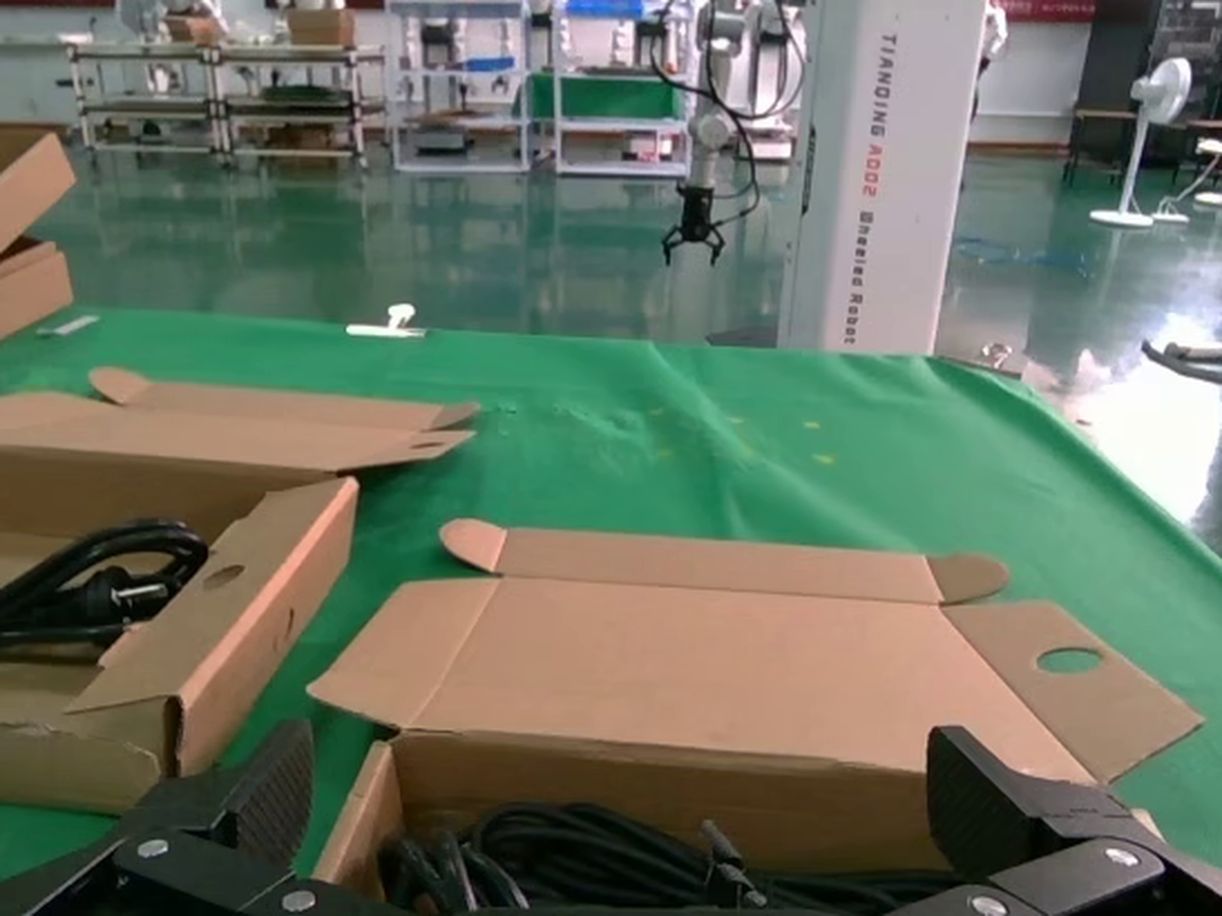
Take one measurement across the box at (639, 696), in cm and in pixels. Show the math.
Actual span: about 33.0 cm
Opposite edges: (342, 710), (1141, 674)
Apparent span = sqrt((1141 - 342)^2 + (710 - 674)^2) = 800 px
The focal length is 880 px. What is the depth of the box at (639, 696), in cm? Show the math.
Depth = focal length * actual span / apparent span = 880 * 33.0 / 800 = 36.3 cm
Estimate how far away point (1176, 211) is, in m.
4.811
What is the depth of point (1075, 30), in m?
5.413
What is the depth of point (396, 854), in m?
0.282
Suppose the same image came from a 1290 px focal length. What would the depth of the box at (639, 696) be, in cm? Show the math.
Depth = focal length * actual span / apparent span = 1290 * 33.0 / 800 = 53.2 cm
